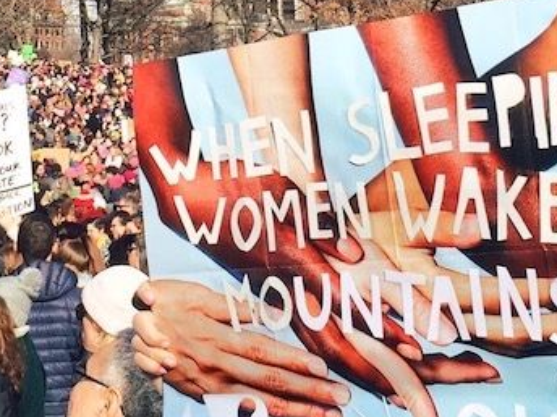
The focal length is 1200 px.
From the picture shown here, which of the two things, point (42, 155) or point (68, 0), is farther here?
point (68, 0)

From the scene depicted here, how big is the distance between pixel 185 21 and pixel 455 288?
66.5 m

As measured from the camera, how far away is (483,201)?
7.59 ft

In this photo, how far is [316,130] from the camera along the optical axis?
96.4 inches

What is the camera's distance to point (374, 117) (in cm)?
238

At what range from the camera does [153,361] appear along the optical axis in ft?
8.74

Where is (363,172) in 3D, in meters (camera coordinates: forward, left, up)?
(2.42, -0.17, 0.07)

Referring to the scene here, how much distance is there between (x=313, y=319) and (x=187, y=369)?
0.33 m

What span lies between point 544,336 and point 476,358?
0.15m

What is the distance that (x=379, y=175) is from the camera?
2.41 meters

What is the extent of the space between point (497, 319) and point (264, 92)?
26.0 inches

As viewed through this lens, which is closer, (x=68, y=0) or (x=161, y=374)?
(x=161, y=374)

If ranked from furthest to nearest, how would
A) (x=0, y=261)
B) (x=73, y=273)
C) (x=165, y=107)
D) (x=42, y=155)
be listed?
(x=42, y=155) > (x=0, y=261) > (x=73, y=273) > (x=165, y=107)

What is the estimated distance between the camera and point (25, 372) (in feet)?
16.1

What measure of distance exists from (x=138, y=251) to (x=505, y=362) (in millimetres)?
4748

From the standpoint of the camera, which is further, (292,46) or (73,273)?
(73,273)

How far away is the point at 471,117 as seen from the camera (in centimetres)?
230

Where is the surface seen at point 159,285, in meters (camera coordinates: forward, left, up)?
(2.69, 0.27, -0.17)

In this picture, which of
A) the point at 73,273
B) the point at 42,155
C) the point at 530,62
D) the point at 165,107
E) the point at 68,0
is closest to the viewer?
the point at 530,62

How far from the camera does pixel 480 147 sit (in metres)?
2.30

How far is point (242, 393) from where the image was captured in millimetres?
2610

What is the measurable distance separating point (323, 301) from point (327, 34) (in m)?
0.56

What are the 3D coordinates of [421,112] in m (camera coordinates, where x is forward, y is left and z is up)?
(2.34, -0.28, 0.19)
